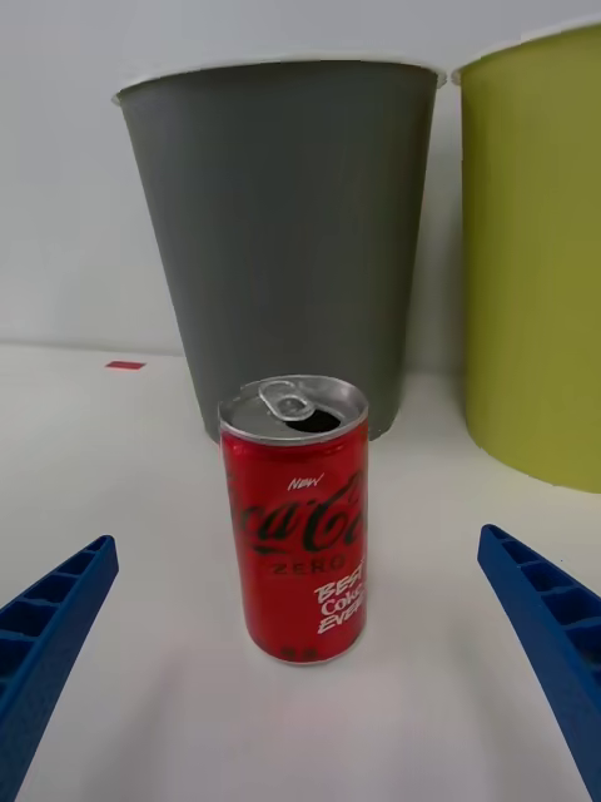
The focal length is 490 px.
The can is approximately 4.7 centimetres in width.
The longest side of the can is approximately 11.1 centimetres.
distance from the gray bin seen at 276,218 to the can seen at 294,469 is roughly 16.0 centimetres
